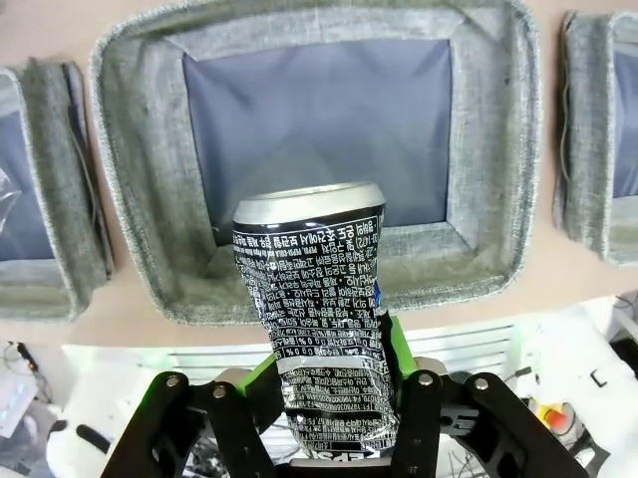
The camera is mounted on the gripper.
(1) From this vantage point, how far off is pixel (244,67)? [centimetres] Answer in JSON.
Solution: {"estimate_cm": 24.5}
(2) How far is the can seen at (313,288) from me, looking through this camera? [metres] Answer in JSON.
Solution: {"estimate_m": 0.106}
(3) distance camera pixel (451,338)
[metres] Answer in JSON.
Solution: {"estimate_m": 0.557}
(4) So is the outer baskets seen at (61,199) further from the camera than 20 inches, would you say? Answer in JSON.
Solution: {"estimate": false}
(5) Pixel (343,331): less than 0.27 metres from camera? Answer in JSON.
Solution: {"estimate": true}
